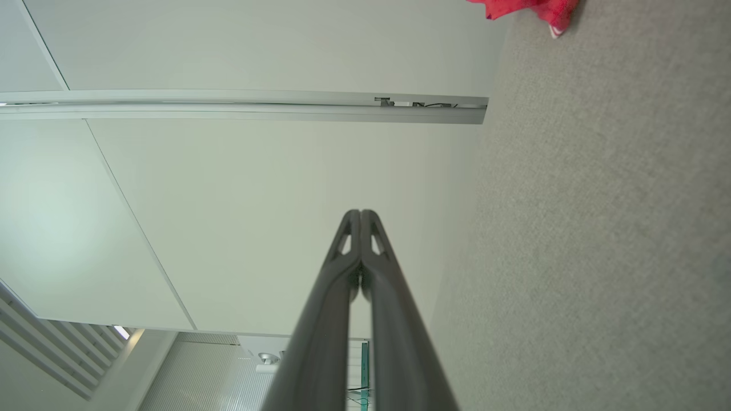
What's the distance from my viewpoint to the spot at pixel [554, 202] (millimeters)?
210 mm.
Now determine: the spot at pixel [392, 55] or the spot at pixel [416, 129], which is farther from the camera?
The spot at pixel [416, 129].
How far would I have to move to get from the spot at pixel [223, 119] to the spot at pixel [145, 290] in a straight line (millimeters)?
900 mm.
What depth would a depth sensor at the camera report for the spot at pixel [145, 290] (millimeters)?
1125 mm.
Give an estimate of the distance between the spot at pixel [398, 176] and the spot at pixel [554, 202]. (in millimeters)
563 mm.
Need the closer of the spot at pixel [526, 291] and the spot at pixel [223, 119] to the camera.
The spot at pixel [526, 291].
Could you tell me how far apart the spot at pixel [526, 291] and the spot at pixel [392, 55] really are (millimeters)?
534 mm.
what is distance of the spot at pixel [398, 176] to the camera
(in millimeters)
767 mm.
